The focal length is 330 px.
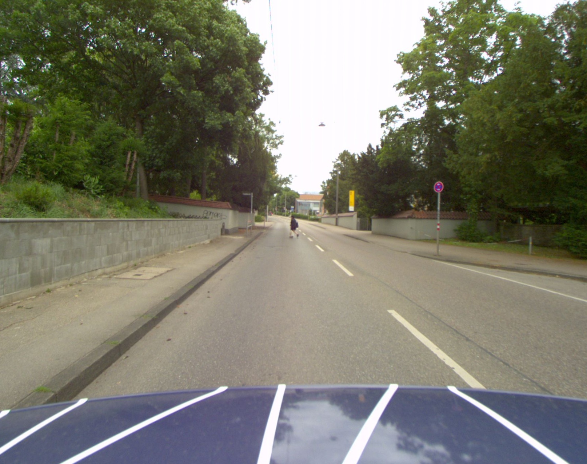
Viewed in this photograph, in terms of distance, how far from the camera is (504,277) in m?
9.98

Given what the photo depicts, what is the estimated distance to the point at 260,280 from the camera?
28.2 feet

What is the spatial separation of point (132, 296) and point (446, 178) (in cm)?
2523

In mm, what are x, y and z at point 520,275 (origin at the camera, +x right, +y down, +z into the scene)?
(6821, 1298, 10299)

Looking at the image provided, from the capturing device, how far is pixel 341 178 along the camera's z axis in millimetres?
62549

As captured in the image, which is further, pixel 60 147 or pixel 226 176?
pixel 226 176

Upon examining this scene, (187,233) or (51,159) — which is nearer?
(51,159)

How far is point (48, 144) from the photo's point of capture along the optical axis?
9.33 meters

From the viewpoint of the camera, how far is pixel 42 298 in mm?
5296

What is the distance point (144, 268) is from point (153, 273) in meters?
0.68

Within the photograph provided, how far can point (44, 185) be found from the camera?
8829 millimetres

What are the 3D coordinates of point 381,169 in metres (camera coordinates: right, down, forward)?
(6.12, -4.40, 23.32)

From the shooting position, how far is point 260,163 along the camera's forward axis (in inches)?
964

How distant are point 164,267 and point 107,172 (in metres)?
5.10

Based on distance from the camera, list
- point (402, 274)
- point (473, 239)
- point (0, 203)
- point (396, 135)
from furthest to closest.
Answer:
point (396, 135), point (473, 239), point (402, 274), point (0, 203)

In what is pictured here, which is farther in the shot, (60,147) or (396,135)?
(396,135)

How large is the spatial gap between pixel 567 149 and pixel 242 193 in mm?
18520

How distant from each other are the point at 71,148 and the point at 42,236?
5602mm

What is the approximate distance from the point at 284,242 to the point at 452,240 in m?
11.0

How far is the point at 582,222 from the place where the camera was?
44.1 ft

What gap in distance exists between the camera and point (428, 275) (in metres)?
9.31

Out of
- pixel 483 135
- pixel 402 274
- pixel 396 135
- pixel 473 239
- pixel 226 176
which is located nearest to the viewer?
pixel 402 274

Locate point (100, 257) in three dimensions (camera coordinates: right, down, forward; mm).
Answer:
(-4148, 551, 6984)
